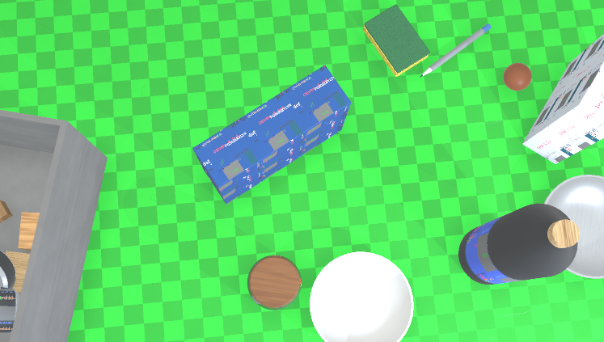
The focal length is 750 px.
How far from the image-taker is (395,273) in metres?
1.08

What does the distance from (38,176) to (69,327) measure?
227mm

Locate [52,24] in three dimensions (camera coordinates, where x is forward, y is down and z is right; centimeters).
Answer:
(116.6, -22.8, -38.8)

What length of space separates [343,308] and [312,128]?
27.7 centimetres

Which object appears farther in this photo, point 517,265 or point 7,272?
point 7,272

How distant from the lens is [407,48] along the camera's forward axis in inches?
45.34

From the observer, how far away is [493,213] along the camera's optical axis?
113.3 centimetres

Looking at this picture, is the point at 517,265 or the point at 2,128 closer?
the point at 517,265

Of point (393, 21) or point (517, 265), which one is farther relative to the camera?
point (393, 21)

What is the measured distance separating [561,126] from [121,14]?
679mm

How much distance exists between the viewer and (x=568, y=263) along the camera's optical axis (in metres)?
0.88

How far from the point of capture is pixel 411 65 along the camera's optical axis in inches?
45.49

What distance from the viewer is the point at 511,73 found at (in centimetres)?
113.6

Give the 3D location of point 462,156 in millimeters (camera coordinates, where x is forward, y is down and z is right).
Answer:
(1148, -22, 245)

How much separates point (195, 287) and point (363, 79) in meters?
0.41

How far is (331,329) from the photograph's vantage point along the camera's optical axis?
1079mm

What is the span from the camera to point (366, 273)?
1102mm
